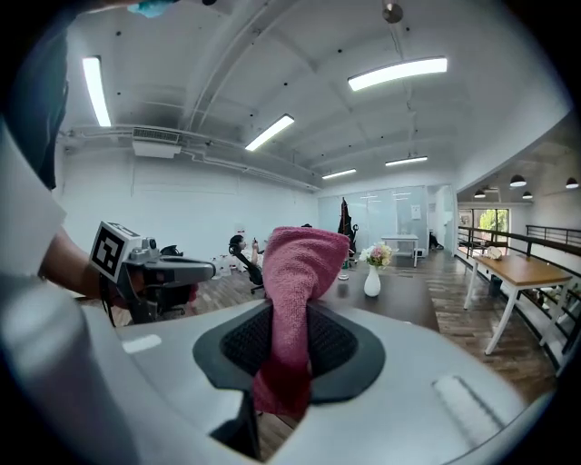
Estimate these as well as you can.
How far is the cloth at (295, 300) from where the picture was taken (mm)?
Roughly 95 mm.

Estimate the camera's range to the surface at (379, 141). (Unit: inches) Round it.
Roughly 122 in.

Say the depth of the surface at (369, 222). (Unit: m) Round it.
Roughly 4.51 m.

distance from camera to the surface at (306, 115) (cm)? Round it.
Roughly 251 cm.

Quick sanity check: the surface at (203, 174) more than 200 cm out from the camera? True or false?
True.

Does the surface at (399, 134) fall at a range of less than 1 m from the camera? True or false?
False.

